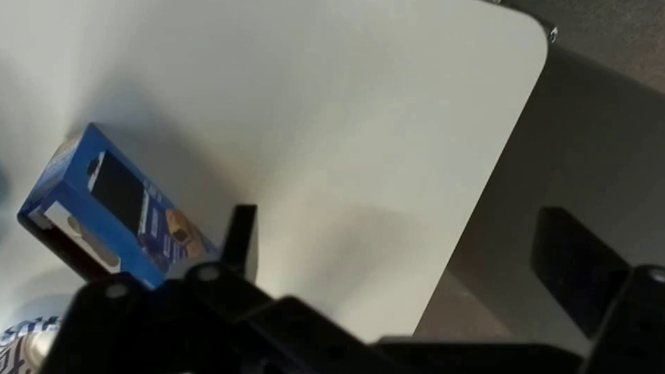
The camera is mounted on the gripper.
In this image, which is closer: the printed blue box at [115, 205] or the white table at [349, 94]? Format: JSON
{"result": "printed blue box"}
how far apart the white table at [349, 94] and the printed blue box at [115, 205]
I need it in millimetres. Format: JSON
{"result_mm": 233}
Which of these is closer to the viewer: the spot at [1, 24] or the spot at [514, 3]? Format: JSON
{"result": "spot at [1, 24]"}
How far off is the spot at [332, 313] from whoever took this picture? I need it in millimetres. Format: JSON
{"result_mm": 613}
